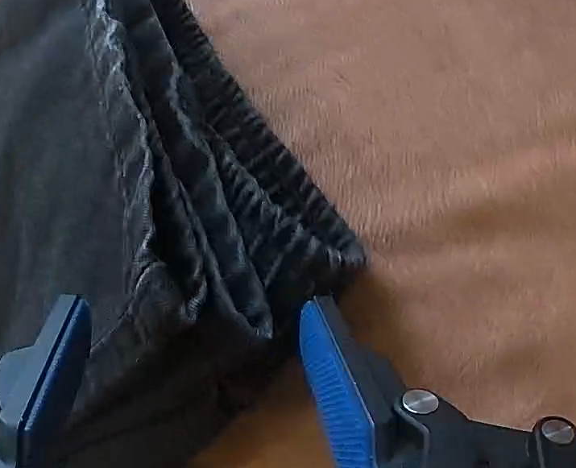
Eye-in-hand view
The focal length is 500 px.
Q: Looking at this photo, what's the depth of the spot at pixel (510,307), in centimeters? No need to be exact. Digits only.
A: 13
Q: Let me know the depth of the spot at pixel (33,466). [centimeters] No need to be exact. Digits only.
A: 7
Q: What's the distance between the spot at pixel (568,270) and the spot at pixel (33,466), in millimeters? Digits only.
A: 129
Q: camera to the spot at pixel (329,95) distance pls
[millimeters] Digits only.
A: 167
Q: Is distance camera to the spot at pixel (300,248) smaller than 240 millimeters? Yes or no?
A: yes
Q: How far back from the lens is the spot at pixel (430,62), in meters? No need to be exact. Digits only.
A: 0.15
